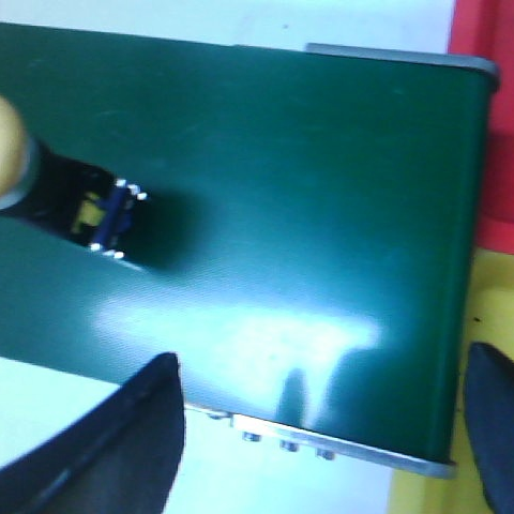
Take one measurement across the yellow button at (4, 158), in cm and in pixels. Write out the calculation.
Actual span ≈ 2.6 cm
Opposite edges: (4, 99), (4, 194)
Apparent span = 194 - 99 = 95 px
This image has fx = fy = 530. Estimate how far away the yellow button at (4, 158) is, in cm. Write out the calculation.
Distance = focal length · actual span / apparent span = 530 · 2.6 / 95 = 14.5 cm
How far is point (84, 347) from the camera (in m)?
0.204
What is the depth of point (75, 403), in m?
0.272
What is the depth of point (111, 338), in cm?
20.3
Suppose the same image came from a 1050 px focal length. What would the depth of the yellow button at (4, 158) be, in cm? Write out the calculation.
Distance = focal length · actual span / apparent span = 1050 · 2.6 / 95 = 28.7 cm
